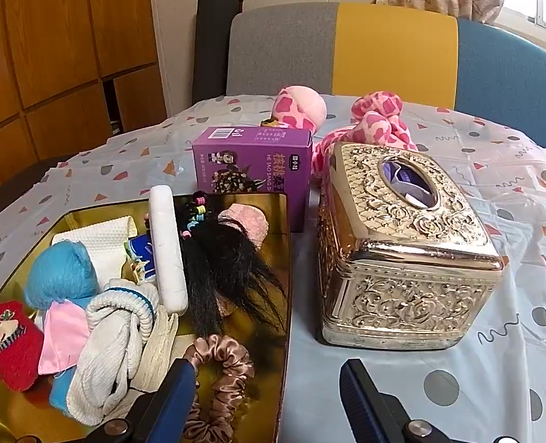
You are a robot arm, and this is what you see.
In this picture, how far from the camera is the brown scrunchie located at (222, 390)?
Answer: By my estimate, the brown scrunchie located at (222, 390) is 181 mm from the camera.
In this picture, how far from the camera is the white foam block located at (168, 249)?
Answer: By my estimate, the white foam block located at (168, 249) is 221 mm from the camera.
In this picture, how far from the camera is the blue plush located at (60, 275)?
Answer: By my estimate, the blue plush located at (60, 275) is 210 mm from the camera.
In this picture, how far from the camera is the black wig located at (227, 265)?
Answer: By my estimate, the black wig located at (227, 265) is 215 mm from the camera.
